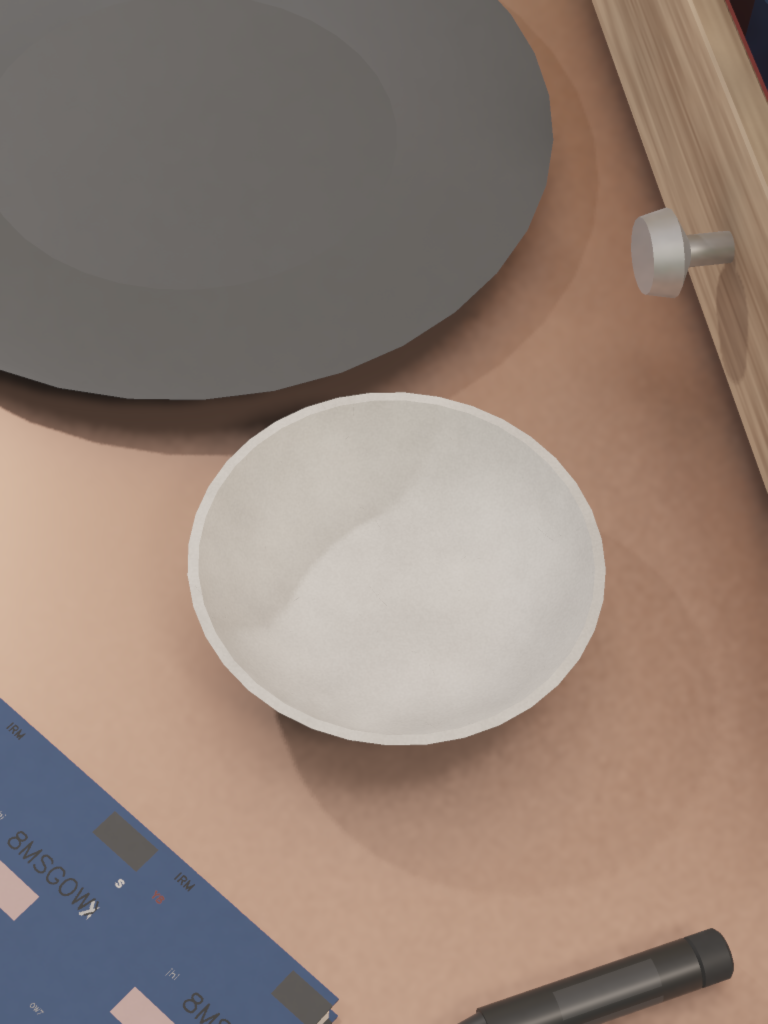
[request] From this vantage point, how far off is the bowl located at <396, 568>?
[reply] 523 millimeters
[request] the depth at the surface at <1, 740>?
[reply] 475 millimeters
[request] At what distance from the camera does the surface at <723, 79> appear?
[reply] 535 millimeters
